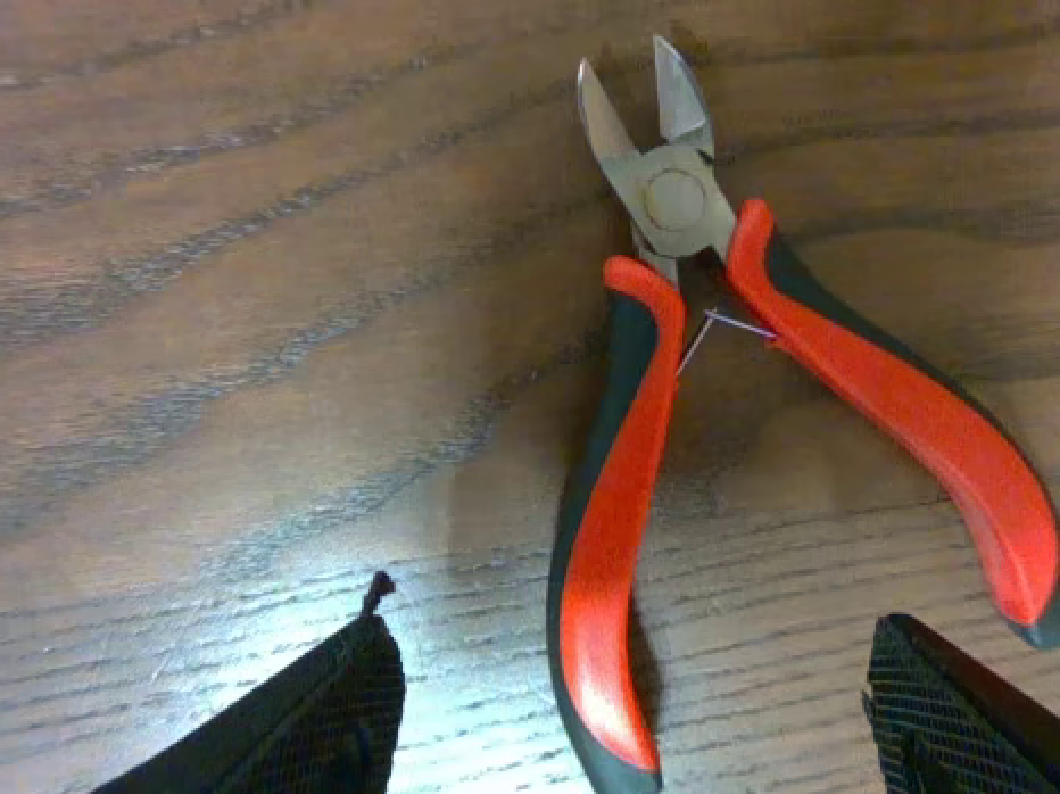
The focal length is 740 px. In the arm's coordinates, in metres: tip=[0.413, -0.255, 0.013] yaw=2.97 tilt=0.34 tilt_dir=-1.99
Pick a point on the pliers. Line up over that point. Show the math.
Pliers: at (917, 406)
Going straight down, the gripper lands at: (623, 647)
Offset right in the picture ~ 0.040 m
Offset up in the picture ~ 0.034 m
Picture right, in the arm's axes = (cos(yaw), sin(yaw)) = (cos(2.97), sin(2.97)) = (-0.985, 0.171)
Picture up, in the arm's axes = (-sin(yaw), cos(yaw)) = (-0.171, -0.985)
Move = offset right * picture right + offset up * picture up = 0.040 * (-0.985, 0.171) + 0.034 * (-0.171, -0.985) = (-0.045, -0.027) m
New position = tip + move = (0.413, -0.255) + (-0.045, -0.027) = (0.368, -0.282) m
Length of the move = sqrt((-0.045)**2 + (-0.027)**2) = 0.052 m
Lined up already (within 0.02 m)? 0.052 >= 0.02, so no
